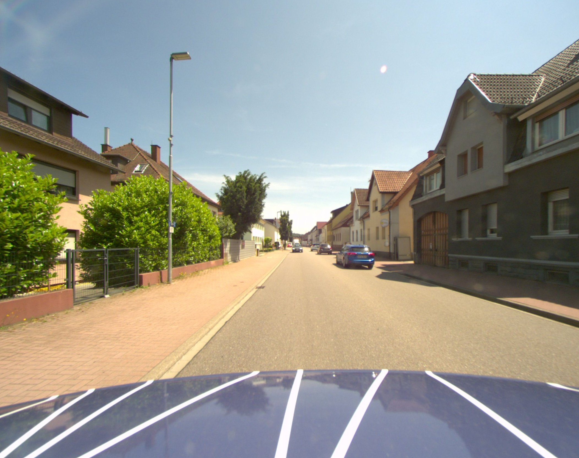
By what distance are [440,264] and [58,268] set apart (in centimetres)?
1691

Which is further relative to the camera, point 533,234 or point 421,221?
point 421,221

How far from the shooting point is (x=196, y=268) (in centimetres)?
1214

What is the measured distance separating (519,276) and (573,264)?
2045 millimetres

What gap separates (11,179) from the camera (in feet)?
15.9

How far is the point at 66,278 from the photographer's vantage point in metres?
5.62

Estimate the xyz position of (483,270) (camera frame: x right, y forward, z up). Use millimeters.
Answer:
(8974, 11063, -1926)

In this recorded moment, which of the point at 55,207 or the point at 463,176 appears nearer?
the point at 55,207

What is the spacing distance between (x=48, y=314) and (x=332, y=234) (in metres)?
57.6

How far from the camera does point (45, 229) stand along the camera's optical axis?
5460 millimetres

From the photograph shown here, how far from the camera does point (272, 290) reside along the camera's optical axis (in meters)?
8.87

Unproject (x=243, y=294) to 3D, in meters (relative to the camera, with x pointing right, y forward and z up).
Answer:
(-1.47, 8.05, -2.12)

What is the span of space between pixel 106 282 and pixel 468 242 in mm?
15223

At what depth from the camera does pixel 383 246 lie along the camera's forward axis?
2401 cm

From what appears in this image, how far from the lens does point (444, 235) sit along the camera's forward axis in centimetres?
1449

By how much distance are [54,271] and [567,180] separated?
1419cm

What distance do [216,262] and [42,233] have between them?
963cm

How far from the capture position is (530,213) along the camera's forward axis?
8.83 m

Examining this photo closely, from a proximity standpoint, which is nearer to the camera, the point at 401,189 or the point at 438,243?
the point at 438,243

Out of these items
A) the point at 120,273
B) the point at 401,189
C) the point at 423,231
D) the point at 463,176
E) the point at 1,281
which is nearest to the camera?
the point at 1,281

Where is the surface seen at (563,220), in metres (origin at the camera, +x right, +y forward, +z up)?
(9.23, 8.02, 0.29)

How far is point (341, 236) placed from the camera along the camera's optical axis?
161 feet

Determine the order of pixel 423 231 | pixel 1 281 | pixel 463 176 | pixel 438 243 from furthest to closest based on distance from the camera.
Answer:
pixel 423 231
pixel 438 243
pixel 463 176
pixel 1 281
